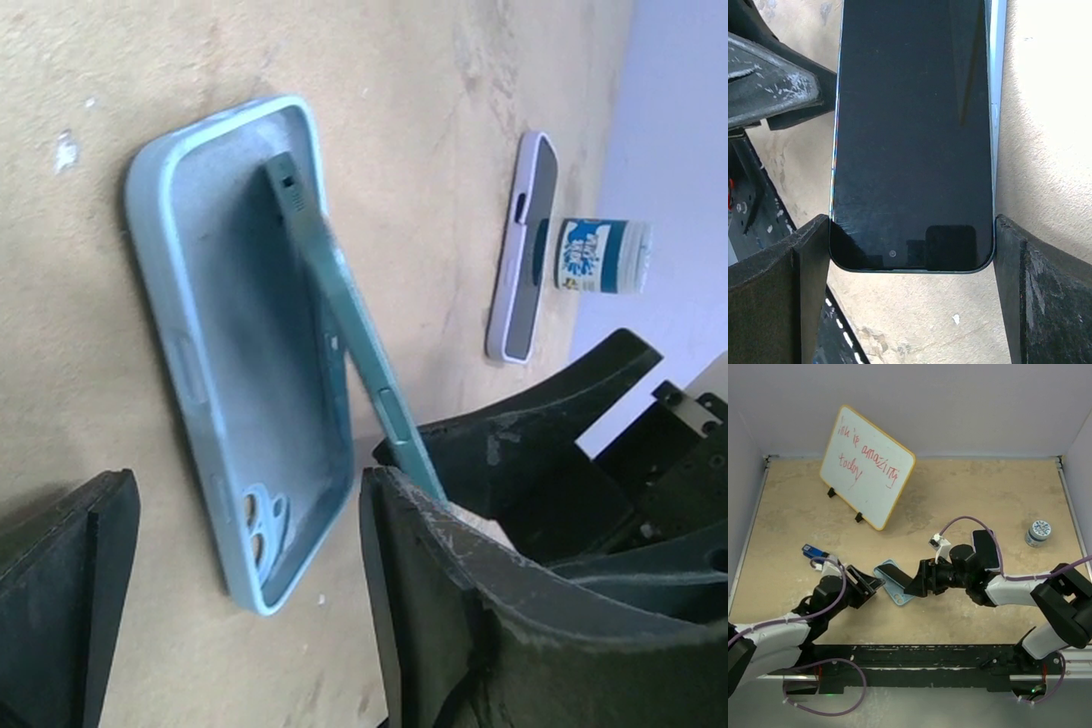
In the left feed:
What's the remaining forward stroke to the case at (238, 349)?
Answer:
Roughly 5.0 centimeters ahead of the tips.
